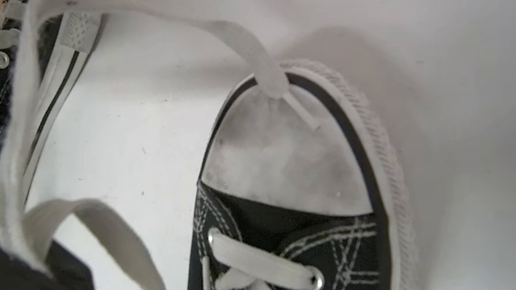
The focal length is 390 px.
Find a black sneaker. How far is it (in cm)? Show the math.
Pixel: (304, 238)
Edge pixels: (190, 271), (416, 287)
Size in pixels = √((416 - 190)² + (287 - 271)²) = 227 px
Actual size ≈ 8.5 cm
Distance from the camera = focal length × actual size / size in pixels = 390 × 8.5 / 227 = 14.6 cm
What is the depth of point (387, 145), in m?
0.14
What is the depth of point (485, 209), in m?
0.14
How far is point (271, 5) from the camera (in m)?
0.19
